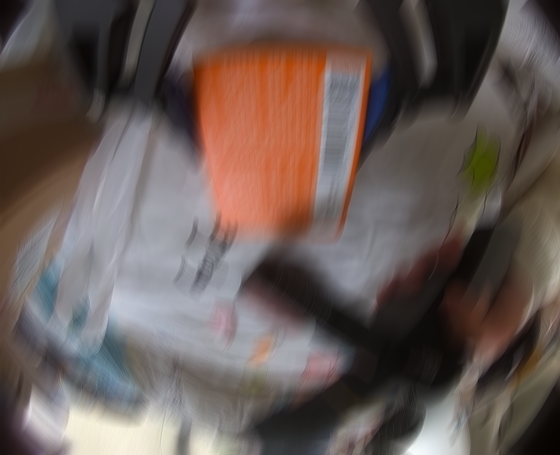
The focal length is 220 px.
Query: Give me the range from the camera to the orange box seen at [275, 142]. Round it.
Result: It's 4 in away.
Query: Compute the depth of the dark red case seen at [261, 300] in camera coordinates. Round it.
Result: The camera is 7 in from the dark red case seen at [261, 300].
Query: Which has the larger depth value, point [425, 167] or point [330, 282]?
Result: Point [330, 282] is the more distant one.
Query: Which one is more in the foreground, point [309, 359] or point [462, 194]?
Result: Point [462, 194], it seems.
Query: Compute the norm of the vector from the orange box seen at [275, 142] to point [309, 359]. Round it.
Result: Roughly 14 in in a straight line.
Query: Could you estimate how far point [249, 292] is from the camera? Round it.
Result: I'd say 7 in.
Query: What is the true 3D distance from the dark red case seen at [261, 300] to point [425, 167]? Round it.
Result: Best guess: 7 in.
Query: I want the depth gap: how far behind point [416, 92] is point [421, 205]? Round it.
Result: 4 in farther.
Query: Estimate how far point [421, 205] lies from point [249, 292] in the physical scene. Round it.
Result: They're about 6 in apart.
